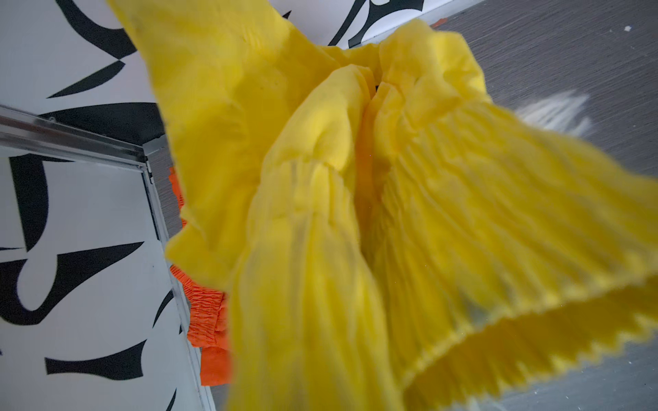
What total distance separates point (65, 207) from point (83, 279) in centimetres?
9.5

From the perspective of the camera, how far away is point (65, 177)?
0.32 meters

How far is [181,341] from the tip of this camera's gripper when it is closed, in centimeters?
45.8

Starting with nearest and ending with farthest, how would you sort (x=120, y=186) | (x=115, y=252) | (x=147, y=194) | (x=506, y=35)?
(x=506, y=35)
(x=115, y=252)
(x=120, y=186)
(x=147, y=194)

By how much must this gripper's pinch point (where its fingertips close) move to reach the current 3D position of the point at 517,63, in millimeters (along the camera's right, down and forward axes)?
(250, -223, 222)

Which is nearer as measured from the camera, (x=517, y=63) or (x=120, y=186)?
(x=517, y=63)

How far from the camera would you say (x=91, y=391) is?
0.920ft

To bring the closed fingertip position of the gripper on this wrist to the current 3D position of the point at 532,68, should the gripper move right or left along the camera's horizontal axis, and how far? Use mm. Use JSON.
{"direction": "right", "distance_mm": 268}

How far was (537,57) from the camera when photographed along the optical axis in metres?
0.31

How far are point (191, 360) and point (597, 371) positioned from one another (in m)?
0.60

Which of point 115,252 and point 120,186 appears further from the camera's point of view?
point 120,186

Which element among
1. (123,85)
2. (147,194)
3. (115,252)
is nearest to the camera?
(123,85)

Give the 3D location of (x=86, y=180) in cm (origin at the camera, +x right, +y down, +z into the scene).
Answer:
(-37.6, -2.3, 34.5)

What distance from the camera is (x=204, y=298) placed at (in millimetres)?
322

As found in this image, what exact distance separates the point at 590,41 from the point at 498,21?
118mm

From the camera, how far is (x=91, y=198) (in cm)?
34.5

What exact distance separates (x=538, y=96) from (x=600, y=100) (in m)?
0.07

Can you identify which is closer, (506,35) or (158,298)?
(506,35)

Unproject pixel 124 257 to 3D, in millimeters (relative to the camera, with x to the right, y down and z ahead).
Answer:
(-335, 89, 362)

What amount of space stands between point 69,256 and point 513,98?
0.62 m

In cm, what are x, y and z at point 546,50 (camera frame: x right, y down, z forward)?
(28.6, -18.6, 31.2)

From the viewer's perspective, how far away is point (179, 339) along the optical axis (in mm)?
407

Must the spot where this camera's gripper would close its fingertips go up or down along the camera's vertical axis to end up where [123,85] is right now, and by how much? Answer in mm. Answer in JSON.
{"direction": "up", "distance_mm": 184}

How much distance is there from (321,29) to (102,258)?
17.37 inches

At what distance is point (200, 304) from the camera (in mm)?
319

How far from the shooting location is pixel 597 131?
0.980ft

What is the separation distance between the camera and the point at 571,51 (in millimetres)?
308
